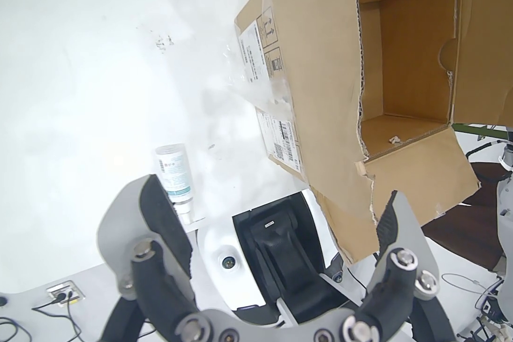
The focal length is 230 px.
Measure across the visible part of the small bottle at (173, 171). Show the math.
True size ≈ 13.5 cm
Endpoints: (169, 145), (182, 221)
Size in the image = √((182 − 169)² + (221 − 145)²) = 77 px
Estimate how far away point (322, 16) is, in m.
0.155
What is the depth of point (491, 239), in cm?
69.4
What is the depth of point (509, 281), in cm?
49.0
